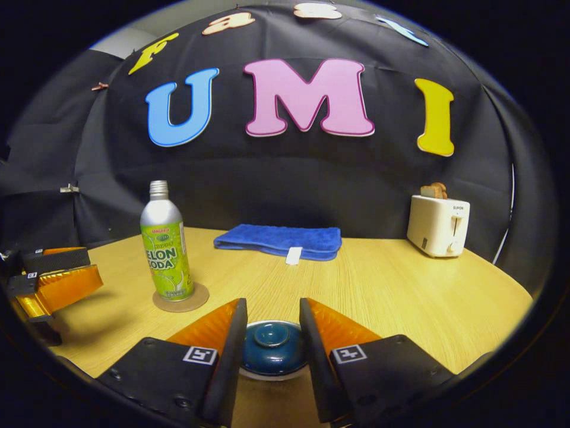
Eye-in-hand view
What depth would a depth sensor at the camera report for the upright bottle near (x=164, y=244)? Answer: 21 cm.
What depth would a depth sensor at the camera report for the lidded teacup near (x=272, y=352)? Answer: 9 cm.
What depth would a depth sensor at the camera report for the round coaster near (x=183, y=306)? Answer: 22 cm.
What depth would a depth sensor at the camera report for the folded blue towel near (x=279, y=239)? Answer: 55 cm.
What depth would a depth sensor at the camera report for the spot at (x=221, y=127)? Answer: 57 cm.
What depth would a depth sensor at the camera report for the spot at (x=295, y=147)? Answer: 56 cm.
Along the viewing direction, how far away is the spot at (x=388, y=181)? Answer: 55 cm.
